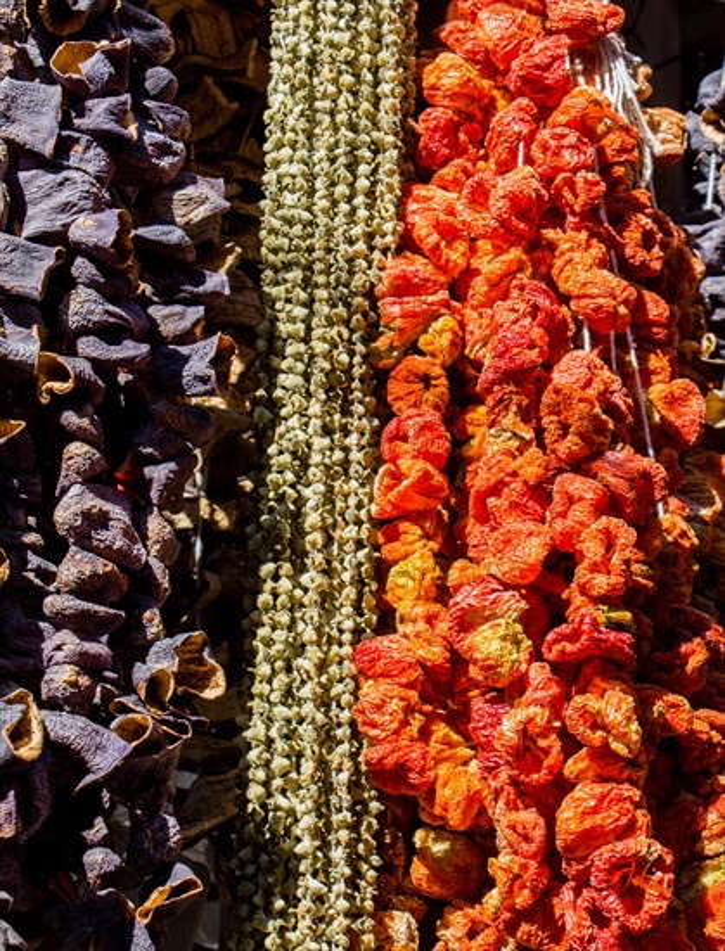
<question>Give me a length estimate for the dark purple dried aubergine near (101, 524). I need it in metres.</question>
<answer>0.058</answer>
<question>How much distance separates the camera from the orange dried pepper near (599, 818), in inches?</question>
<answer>54.9</answer>
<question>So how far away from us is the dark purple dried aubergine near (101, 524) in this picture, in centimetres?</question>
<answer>131.6</answer>
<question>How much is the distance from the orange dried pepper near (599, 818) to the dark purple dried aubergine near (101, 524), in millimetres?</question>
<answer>347</answer>
